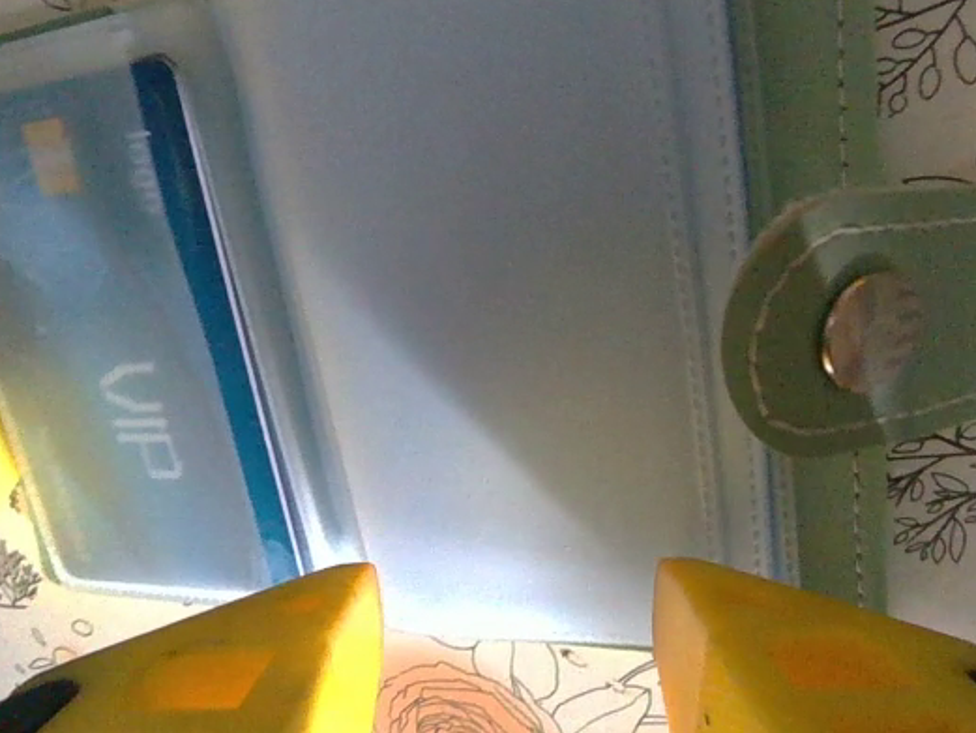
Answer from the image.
To get my fingers lined up with the blue credit card at <92, 359>, which way and how far do I move sideways? Report lengths in centimetres. Roughly is fine. Say it as you would aloud.

Seven centimetres left.

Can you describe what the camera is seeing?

A green card holder with clear plastic sleeves lies open on a cloth or paper printed with flowers and leafy branches. A card marked VIP sits in a sleeve on the left, and a green strap with a round metal snap is on the right. Two yellow gripper jaws reach in from the bottom of the view.

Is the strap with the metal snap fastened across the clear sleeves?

No, the strap is unfastened and lies off to the right side.

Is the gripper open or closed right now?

The gripper is open, with a wide gap between its two jaws.

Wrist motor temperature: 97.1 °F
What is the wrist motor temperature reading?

The wrist motor temperature is 97.1 °F.

in the cam frame, jaws up or down toward the blue credit card at <92, 359>

Up.

